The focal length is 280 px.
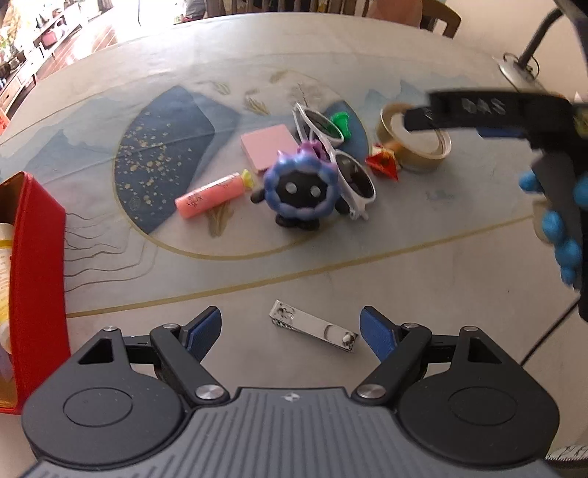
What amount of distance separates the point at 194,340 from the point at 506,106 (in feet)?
0.582

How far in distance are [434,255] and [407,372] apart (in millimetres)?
161

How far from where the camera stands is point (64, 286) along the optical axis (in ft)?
0.549

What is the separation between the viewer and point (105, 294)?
0.558 feet

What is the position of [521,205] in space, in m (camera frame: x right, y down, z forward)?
(0.272, -0.047, 0.237)

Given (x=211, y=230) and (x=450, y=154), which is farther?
(x=450, y=154)

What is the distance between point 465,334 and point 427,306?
107 mm

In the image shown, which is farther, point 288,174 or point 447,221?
point 447,221

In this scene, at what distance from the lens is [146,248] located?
0.613ft

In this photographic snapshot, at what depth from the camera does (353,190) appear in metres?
0.199

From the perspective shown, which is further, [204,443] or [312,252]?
[312,252]

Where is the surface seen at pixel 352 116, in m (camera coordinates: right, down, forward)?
(0.064, -0.132, 0.257)

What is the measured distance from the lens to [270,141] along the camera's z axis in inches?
8.68

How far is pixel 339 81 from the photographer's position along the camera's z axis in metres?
0.283

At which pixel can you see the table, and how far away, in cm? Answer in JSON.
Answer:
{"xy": [423, 279], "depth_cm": 19.3}

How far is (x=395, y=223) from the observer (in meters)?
0.211

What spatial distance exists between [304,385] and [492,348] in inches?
4.73

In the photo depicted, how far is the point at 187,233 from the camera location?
19.4 centimetres
